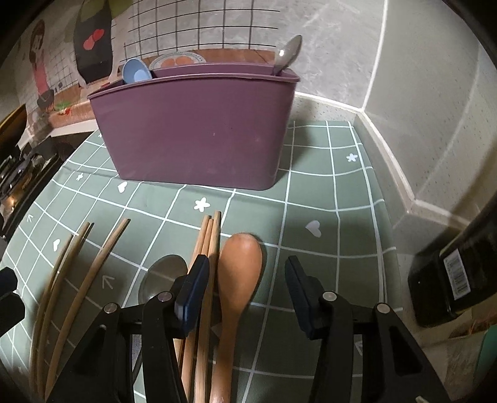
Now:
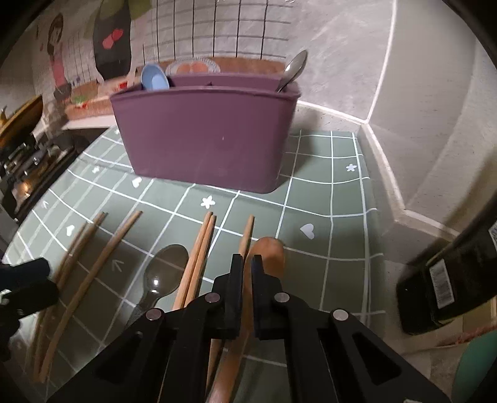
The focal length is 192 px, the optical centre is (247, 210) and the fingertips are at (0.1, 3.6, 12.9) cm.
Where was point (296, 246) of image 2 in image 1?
[303, 246]
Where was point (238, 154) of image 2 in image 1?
[232, 148]
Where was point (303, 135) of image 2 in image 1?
[297, 125]
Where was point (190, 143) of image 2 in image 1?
[178, 139]
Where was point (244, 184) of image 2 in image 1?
[241, 181]
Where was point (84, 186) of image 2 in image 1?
[69, 196]
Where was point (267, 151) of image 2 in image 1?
[265, 143]
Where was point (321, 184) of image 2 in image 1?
[322, 176]
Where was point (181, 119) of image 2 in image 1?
[166, 112]
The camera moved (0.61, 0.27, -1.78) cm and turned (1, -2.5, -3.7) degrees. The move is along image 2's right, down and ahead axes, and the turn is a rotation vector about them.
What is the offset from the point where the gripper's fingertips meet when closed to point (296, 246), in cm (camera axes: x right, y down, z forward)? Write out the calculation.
Match in image 1: (303, 246)
Lens distortion: small
Without the rotation = (303, 246) rotated by (-1, 2.5, 3.7) degrees = (310, 254)
Parallax in x = 310 - 296 = 14 px
Pixels from centre = 310 - 247 = 63 px
Depth = (focal length * move right - pixels from centre * move ahead) / parallax = (192 * 0.61 - 63 * (-1.78)) / 14 = (117.12 - (-112.14)) / 14 = 229.26 / 14 = 16.4 cm
Right of the camera: about 4.4 cm
Down from the camera: about 3.2 cm
From the fingertips = (right, down, depth) - fingertips = (4.4, 3.2, 16.4) - (0.1, 3.6, 12.9) = (4.3, -0.4, 3.5) cm
Between the fingers? no
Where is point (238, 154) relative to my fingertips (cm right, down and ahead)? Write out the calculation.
Match in image 1: (232, 148)
Lens distortion: small
Without the rotation = (232, 148) rotated by (-1, 2.5, 3.7) degrees = (244, 151)
Parallax in x = 244 - 238 = 6 px, too small to triangulate
Estimated depth: about 16.5 cm
Right of the camera: about -0.8 cm
Down from the camera: about -5.0 cm
From the fingertips = (right, down, depth) - fingertips = (-0.8, -5.0, 16.5) - (0.1, 3.6, 12.9) = (-0.9, -8.6, 3.6) cm
Between the fingers? no
